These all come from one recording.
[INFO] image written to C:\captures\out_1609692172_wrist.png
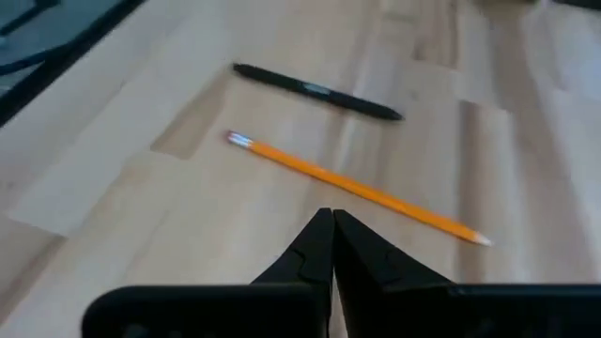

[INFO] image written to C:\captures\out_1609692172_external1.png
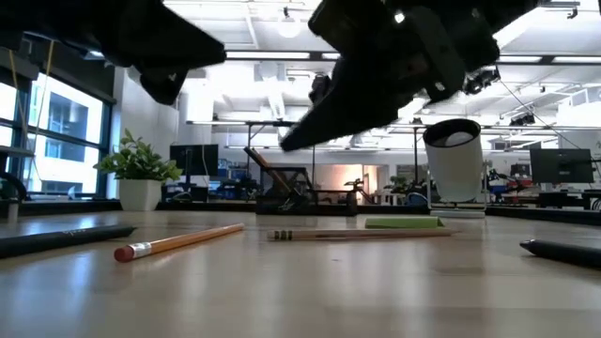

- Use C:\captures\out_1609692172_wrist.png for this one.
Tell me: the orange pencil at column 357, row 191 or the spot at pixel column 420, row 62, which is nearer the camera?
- The orange pencil at column 357, row 191, by the look of it.
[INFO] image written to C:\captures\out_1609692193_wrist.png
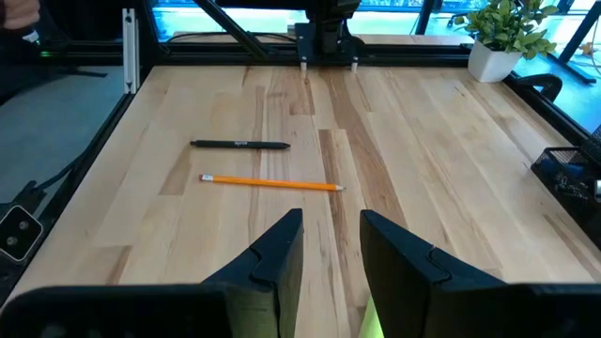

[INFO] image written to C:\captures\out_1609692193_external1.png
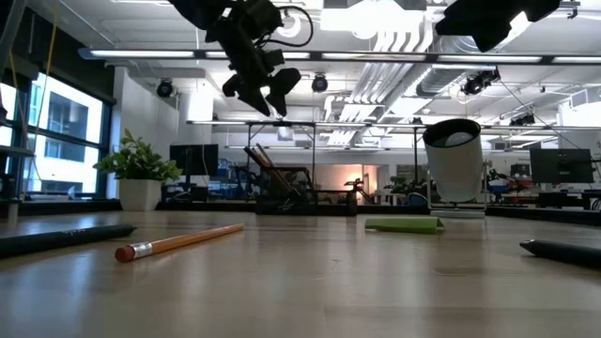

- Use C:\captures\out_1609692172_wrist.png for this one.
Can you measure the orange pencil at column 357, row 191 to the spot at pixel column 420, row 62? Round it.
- I'd say 16 centimetres.
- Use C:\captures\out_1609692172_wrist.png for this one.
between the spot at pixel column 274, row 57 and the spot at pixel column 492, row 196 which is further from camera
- The spot at pixel column 274, row 57, by depth.
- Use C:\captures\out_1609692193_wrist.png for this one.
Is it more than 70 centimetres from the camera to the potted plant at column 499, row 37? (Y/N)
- N
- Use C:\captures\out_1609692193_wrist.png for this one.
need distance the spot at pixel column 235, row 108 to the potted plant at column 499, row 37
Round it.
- About 49 centimetres, straight-line.
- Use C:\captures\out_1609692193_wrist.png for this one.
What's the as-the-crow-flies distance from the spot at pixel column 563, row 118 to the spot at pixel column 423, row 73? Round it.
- 26 centimetres or so.
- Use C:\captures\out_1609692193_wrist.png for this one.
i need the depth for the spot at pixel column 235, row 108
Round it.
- Maybe 52 centimetres.
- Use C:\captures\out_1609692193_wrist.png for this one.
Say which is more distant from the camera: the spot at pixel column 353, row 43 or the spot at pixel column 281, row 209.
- That's the spot at pixel column 353, row 43.
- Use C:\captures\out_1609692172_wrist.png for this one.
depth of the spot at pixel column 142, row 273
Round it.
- Maybe 17 centimetres.
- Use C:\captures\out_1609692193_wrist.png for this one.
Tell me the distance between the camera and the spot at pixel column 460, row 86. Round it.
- 61 centimetres from the camera.
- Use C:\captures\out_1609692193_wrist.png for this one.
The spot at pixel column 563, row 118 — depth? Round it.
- About 51 centimetres.
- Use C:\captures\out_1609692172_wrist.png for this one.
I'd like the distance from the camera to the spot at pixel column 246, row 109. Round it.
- The depth is 24 centimetres.
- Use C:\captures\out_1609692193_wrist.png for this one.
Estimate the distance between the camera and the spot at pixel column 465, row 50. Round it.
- I'd estimate 70 centimetres.
